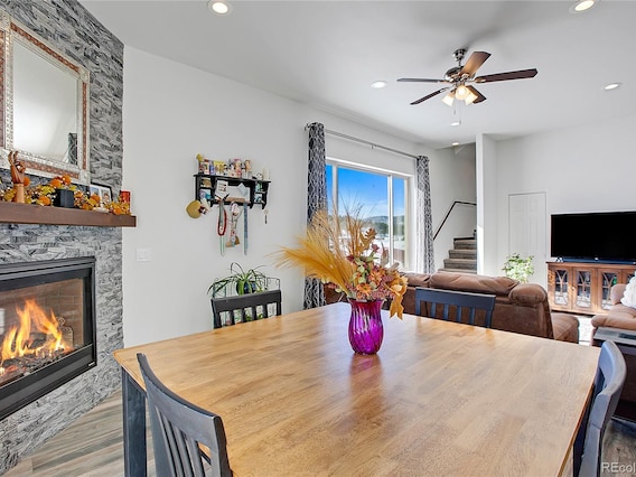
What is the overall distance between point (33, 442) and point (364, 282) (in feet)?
7.20

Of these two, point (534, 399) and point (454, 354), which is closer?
point (534, 399)

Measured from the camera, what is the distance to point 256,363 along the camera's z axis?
1.37 meters

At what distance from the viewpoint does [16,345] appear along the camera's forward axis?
2.12m

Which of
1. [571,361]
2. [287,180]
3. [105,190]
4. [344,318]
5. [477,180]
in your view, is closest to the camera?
[571,361]

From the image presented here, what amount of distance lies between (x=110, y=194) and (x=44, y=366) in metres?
1.27

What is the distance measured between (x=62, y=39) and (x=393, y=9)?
2259 mm

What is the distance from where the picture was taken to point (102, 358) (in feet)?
8.93

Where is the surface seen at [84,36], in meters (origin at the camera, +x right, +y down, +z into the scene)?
(-1.67, -1.44, 2.56)

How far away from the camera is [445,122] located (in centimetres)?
525

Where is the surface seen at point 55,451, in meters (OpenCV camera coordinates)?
(-1.52, 1.23, 2.07)

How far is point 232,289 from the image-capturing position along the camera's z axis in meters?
3.69

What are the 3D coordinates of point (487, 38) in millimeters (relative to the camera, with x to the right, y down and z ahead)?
(1386, -1633, 2950)

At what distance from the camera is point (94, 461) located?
6.43ft

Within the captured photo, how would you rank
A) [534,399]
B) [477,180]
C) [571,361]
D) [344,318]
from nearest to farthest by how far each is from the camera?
[534,399] → [571,361] → [344,318] → [477,180]

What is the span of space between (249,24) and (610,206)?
224 inches

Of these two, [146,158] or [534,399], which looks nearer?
[534,399]

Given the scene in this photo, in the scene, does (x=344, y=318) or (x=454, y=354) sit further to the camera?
(x=344, y=318)

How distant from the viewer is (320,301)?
14.1ft

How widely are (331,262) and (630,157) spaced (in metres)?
5.97

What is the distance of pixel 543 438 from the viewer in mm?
865

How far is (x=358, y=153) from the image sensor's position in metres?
5.31

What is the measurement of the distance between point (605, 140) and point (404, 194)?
3.01 m
